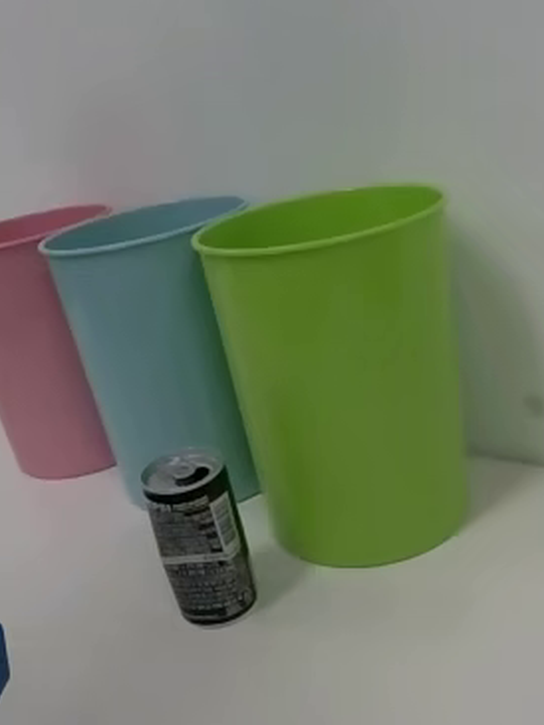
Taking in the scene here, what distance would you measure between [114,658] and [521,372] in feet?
1.128

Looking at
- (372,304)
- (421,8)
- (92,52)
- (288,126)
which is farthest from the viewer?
(92,52)

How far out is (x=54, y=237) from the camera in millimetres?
630

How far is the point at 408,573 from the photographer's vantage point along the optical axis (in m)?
0.498

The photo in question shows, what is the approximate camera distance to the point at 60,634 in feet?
1.679

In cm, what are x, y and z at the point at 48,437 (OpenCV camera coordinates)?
(-20.4, 7.0, 71.6)

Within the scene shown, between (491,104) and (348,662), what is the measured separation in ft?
1.169

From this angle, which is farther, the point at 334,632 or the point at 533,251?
the point at 533,251

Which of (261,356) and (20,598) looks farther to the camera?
(20,598)

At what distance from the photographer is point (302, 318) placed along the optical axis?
449 millimetres

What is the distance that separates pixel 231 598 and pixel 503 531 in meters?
0.189

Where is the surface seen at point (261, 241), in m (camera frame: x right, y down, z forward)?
(-0.008, -0.086, 0.569)

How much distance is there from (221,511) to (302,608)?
87 mm

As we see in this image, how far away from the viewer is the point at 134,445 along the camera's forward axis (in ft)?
2.027

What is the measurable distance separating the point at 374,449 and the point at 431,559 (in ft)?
0.301

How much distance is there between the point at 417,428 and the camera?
48.3 centimetres

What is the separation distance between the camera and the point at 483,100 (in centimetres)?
50.7

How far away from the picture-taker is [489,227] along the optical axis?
0.538m

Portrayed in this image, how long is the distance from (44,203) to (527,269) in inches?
20.48

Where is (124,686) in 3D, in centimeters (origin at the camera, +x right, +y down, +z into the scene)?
(-8.8, 19.2, 45.2)

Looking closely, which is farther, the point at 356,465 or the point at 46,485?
the point at 46,485

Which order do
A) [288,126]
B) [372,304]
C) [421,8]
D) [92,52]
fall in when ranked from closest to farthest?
[372,304], [421,8], [288,126], [92,52]

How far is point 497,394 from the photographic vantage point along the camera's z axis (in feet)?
1.925
